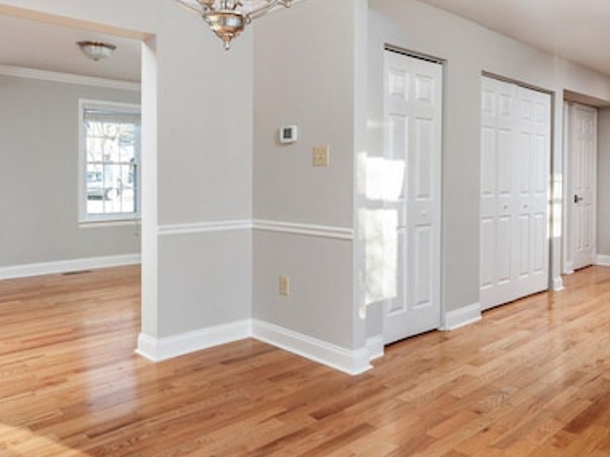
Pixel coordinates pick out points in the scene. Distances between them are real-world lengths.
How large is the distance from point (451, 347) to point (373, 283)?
2.53 feet

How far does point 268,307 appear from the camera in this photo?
12.7 feet

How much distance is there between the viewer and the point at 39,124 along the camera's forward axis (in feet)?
20.7

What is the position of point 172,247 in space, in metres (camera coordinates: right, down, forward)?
(-0.89, 0.12, 3.54)

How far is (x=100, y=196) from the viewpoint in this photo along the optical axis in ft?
23.1

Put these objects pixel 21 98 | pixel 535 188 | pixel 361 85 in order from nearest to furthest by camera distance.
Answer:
pixel 361 85 → pixel 535 188 → pixel 21 98

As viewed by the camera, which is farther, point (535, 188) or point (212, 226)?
point (535, 188)

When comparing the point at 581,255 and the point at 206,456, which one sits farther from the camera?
the point at 581,255

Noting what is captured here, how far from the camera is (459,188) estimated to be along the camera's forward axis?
165 inches

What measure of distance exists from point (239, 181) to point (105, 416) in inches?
71.2

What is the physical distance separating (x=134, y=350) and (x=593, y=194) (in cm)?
629

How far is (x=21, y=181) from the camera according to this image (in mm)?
6254

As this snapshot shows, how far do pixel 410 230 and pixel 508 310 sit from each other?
5.14 feet

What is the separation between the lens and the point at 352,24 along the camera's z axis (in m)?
3.14

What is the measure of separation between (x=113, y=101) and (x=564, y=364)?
605cm

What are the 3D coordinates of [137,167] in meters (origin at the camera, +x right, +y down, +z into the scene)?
(-2.36, -0.87, 7.33)

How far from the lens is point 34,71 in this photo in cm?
613

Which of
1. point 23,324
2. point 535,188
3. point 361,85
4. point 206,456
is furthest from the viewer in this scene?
point 535,188

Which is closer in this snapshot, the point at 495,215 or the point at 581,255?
the point at 495,215

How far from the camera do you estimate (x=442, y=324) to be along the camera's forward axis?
165 inches

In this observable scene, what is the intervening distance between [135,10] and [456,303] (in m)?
3.19

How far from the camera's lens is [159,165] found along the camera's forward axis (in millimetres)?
3433

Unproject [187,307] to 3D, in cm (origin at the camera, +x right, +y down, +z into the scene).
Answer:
(-81, 53, 365)
